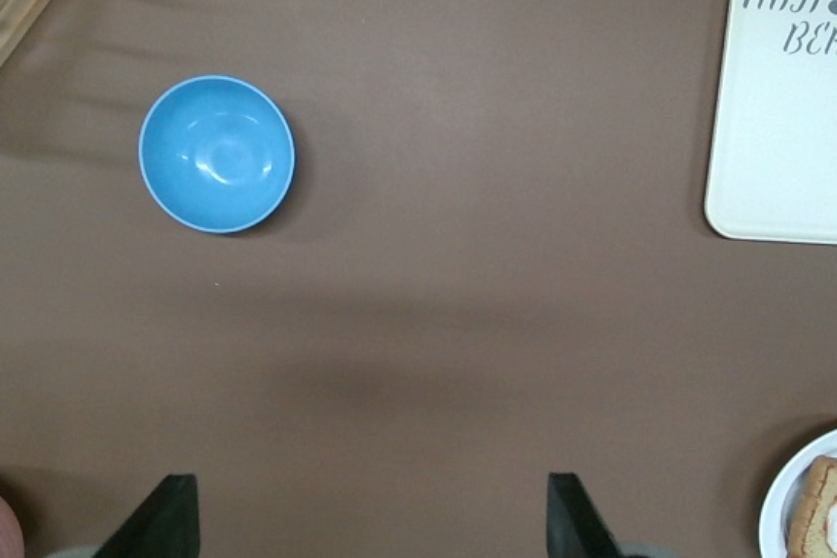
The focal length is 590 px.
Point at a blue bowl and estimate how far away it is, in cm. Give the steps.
Location: (215, 141)
Opposite edges: (216, 75), (216, 232)
Apparent span = 232 - 75 = 157 px
Real span ≈ 13.6 cm
Depth = focal length · real span / apparent span = 590 · 13.6 / 157 = 51.1 cm
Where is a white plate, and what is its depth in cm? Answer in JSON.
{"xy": [801, 168], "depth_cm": 56.9}
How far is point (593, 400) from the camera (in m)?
0.601
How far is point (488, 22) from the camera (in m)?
0.547
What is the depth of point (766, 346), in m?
0.597
